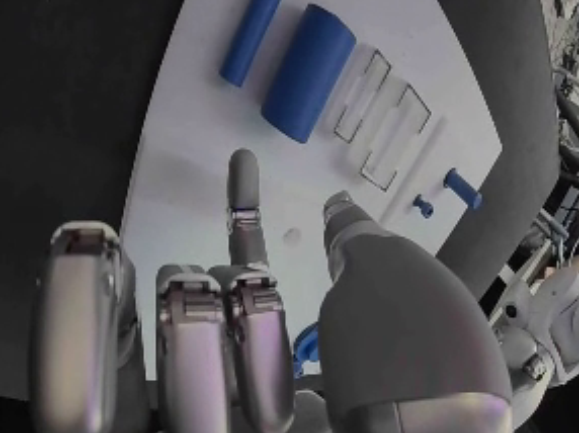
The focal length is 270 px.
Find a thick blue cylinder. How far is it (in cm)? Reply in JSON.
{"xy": [320, 47], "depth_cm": 13.2}
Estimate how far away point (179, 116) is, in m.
0.15
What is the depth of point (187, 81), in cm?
14.0
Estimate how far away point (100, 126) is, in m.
0.13
